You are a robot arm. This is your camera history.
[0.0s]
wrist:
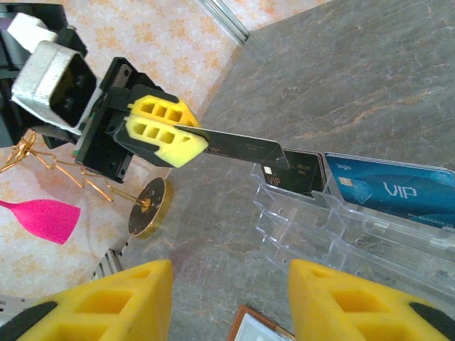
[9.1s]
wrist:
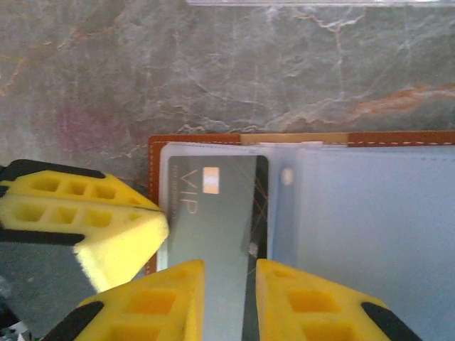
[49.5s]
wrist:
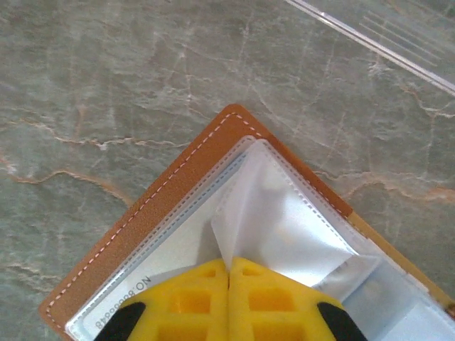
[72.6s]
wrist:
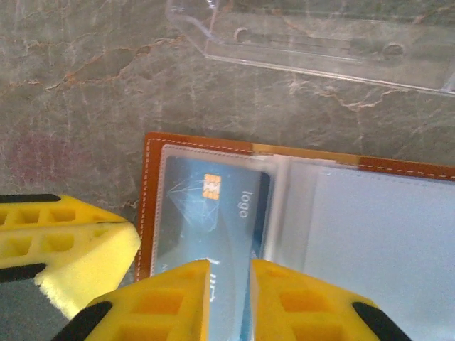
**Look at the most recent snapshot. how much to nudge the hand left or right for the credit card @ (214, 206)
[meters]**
0.008 m to the left

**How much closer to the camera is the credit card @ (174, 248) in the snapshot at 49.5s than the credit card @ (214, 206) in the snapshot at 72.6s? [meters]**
0.026 m

